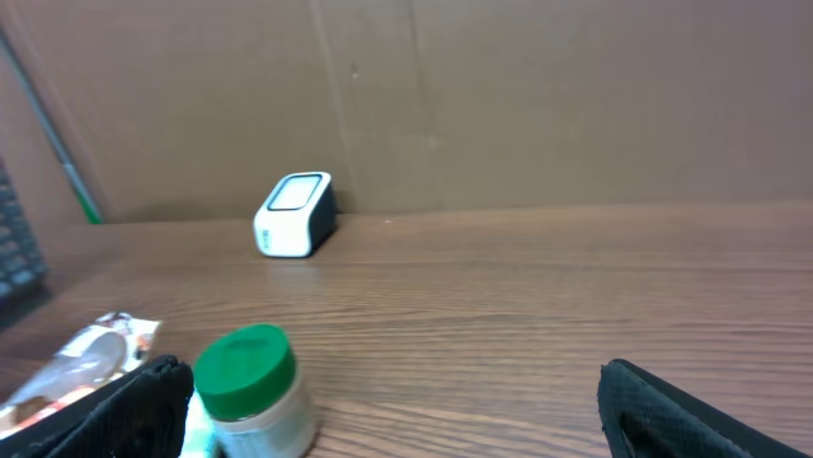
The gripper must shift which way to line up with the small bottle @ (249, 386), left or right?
Pretty sure it's left.

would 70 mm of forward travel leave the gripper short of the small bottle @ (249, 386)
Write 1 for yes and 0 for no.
1

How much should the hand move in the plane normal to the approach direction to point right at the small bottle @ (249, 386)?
It's 95 mm to the left and 122 mm down in the gripper's frame.

